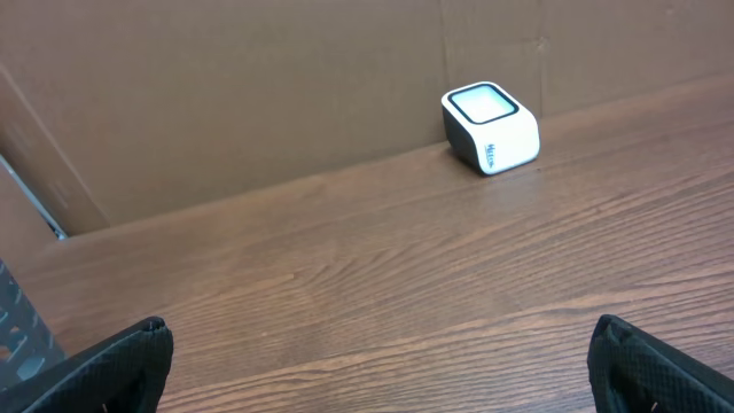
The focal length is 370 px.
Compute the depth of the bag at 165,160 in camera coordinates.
No bag in this image
Point to the scanner, then give the depth in cm.
492,127, 46.6 centimeters
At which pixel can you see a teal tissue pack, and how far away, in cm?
Teal tissue pack not found
Tell me the distance from the viewpoint to pixel 396,322.
31.6 centimeters
How far away from the viewer does the brown cardboard wall at 231,92 sit?
57.0 centimeters
